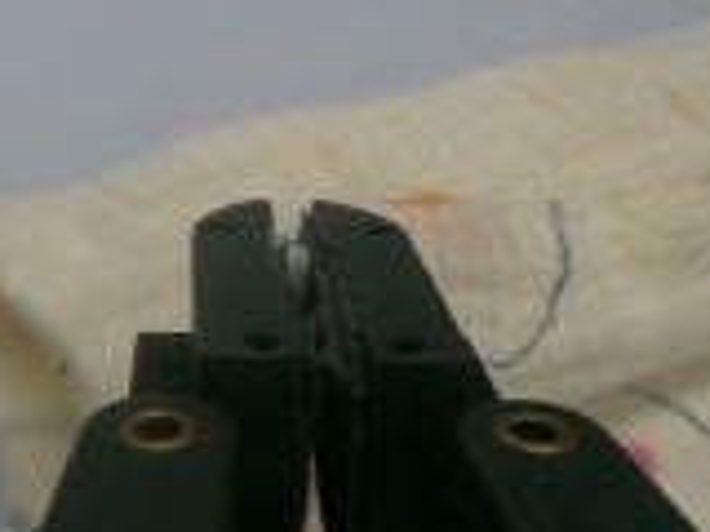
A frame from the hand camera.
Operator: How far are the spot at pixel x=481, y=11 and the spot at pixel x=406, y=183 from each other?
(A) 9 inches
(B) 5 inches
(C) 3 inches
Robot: C
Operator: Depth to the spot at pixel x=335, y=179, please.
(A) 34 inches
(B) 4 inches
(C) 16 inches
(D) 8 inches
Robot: D
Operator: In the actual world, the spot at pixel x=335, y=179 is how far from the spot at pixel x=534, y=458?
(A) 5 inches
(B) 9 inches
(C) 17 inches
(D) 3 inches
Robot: A
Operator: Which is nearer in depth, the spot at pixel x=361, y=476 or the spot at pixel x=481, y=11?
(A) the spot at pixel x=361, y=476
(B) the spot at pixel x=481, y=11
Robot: A
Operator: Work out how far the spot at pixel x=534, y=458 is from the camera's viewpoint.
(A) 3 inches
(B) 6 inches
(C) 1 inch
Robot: A
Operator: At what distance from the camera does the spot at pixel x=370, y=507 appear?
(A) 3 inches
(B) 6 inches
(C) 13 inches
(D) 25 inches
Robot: A
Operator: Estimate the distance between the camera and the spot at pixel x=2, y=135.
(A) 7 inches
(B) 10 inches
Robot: A
